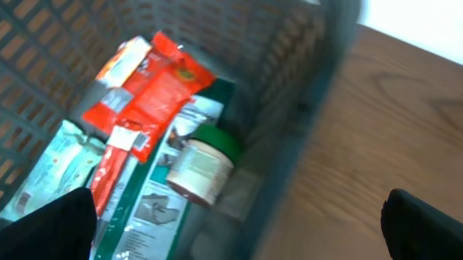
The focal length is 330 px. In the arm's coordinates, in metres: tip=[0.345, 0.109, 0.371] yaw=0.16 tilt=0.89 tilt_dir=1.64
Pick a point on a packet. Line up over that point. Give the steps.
Packet: pixel (71, 156)
Where the gripper would land: (204, 232)
Gap right in the image ≈ -0.171 m
Gap up in the image ≈ 0.084 m
Image right, in the arm's axes = (cos(yaw), sin(yaw)) = (cos(0.16), sin(0.16)) = (0.987, 0.159)
Image up, in the arm's axes = (-sin(yaw), cos(yaw)) = (-0.159, 0.987)
Move = gap right × image right + gap up × image up = -0.171 × (0.987, 0.159) + 0.084 × (-0.159, 0.987) = (-0.182, 0.056) m
Target = tip + move = (0.345, 0.109) + (-0.182, 0.056) = (0.163, 0.165) m
Length of the move = √((-0.182)² + 0.056²) = 0.190 m
Lined up before moving (within 0.02 m)? 0.190 ≥ 0.02, so no
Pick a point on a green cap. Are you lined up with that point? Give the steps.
Green cap: pixel (209, 134)
Where the gripper would land: (204, 232)
Gap right in the image ≈ -0.001 m
Gap up in the image ≈ 0.109 m
Image right, in the arm's axes = (cos(yaw), sin(yaw)) = (cos(0.16), sin(0.16)) = (0.987, 0.159)
Image up, in the arm's axes = (-sin(yaw), cos(yaw)) = (-0.159, 0.987)
Move = gap right × image right + gap up × image up = -0.001 × (0.987, 0.159) + 0.109 × (-0.159, 0.987) = (-0.018, 0.107) m
Target = tip + move = (0.345, 0.109) + (-0.018, 0.107) = (0.327, 0.216) m
Length of the move = √((-0.018)² + 0.107²) = 0.109 m
Lined up (within 0.02 m)? 0.109 ≥ 0.02, so no
